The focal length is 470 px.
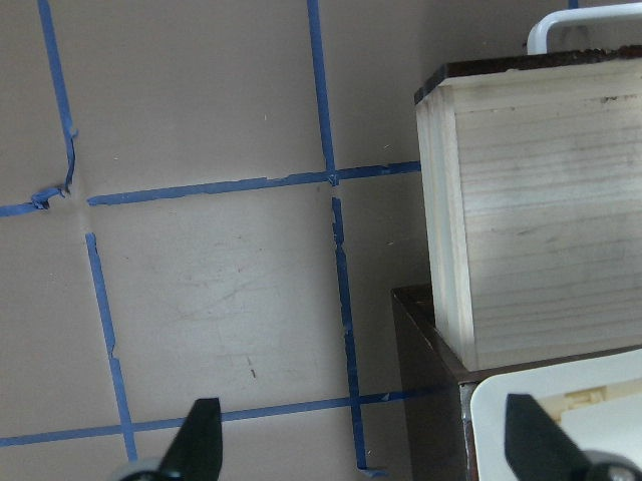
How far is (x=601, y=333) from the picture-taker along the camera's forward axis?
35.5cm

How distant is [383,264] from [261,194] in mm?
140

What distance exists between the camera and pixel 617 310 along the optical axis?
0.354 m

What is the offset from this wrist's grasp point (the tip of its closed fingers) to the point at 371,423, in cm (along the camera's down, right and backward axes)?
(13.7, 3.9, -33.9)

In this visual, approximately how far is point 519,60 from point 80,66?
376 mm

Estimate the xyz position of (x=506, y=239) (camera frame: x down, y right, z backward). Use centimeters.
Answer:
(-0.2, 13.7, -34.9)

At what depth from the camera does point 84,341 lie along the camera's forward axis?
47.1 cm

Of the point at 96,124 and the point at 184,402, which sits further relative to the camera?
the point at 184,402

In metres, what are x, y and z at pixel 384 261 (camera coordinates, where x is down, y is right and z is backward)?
(0.019, 0.062, -0.470)

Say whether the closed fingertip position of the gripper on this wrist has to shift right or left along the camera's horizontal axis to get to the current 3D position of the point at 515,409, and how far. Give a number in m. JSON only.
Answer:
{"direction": "right", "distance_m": 0.044}

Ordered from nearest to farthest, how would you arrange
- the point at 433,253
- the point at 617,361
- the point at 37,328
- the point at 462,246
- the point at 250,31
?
1. the point at 617,361
2. the point at 462,246
3. the point at 433,253
4. the point at 250,31
5. the point at 37,328

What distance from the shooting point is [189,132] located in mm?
441

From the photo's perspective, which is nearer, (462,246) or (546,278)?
(462,246)

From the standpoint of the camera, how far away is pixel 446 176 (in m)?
0.295

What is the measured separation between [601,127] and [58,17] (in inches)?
18.41

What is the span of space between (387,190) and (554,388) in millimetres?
253

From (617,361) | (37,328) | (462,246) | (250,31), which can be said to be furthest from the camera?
(37,328)

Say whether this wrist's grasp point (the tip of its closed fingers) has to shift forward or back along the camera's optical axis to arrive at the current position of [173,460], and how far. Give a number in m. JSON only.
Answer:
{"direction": "back", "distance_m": 0.048}

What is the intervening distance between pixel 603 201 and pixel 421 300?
0.164 m

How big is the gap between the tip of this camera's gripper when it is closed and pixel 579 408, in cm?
14.8

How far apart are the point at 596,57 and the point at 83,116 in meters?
0.417

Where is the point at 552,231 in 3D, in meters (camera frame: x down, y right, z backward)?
(-0.008, 0.171, -0.349)

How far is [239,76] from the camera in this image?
435mm

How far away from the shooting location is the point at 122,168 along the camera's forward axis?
0.444 meters

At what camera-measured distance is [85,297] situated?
46.3 cm

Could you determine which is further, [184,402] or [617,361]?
[184,402]

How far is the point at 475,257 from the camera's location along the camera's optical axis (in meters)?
0.349
